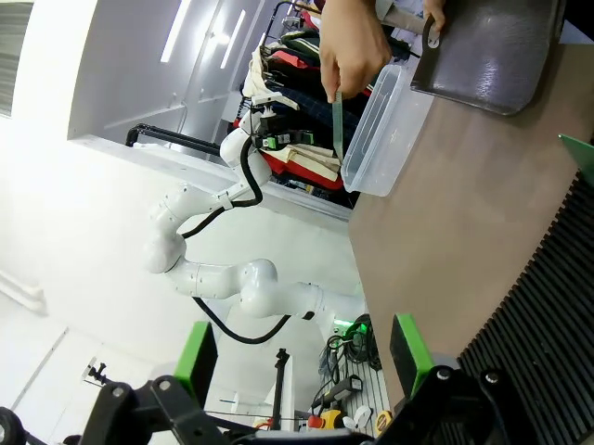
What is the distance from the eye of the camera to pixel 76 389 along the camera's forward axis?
215.0 centimetres

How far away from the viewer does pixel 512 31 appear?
0.373 meters

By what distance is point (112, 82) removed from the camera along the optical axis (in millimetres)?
2134

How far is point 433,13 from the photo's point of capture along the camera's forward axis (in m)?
0.502

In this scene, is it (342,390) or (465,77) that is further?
(342,390)

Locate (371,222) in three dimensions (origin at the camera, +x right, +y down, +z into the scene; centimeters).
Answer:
(19.7, -2.3, 87.8)

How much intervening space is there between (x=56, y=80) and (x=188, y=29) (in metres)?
1.809

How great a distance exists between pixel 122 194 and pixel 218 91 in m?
3.765

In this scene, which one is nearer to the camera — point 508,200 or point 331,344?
point 508,200

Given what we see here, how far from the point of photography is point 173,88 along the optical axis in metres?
3.346

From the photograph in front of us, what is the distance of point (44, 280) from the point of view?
2381 millimetres

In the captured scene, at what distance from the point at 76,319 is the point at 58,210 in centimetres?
110.2

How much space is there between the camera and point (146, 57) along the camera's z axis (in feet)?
8.047

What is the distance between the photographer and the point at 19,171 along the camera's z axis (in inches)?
76.63

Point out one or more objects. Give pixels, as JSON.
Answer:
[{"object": "PCB", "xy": [338, 124]}]

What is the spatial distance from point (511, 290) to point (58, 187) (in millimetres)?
2651

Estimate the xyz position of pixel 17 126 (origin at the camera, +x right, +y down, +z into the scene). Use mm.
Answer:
(-2113, -786, 1788)

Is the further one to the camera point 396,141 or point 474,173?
point 396,141
